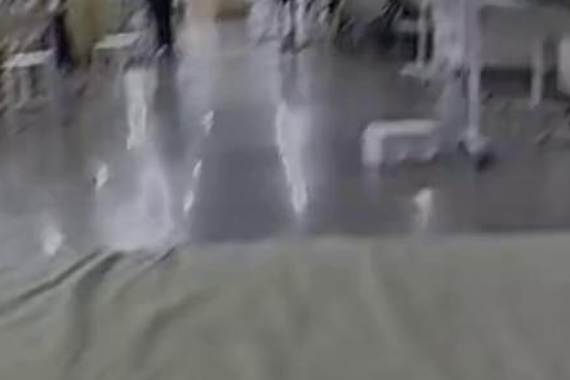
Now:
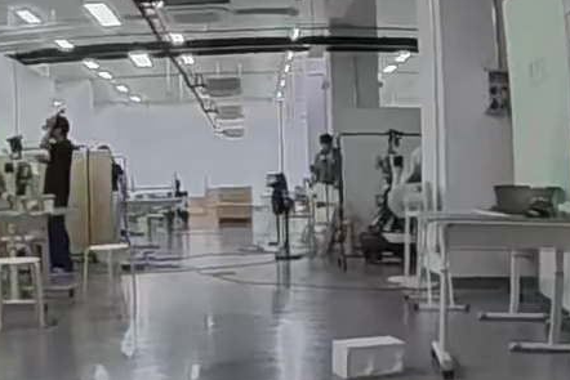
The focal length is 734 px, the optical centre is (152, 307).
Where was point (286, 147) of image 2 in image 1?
out of view
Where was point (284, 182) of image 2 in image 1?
out of view
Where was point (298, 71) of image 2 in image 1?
out of view
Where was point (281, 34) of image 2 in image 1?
out of view
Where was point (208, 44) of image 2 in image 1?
out of view
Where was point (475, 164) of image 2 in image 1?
out of view
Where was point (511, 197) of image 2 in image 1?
out of view
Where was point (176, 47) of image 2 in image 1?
out of view
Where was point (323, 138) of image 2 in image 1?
out of view
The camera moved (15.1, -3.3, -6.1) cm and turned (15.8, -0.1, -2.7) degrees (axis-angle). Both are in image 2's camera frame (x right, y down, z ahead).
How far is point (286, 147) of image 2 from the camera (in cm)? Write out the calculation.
Match in image 1: out of view, so can't triangulate
Depth ≈ 707.6 cm
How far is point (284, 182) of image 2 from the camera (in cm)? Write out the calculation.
Match in image 1: out of view, so can't triangulate
Depth ≈ 687.0 cm
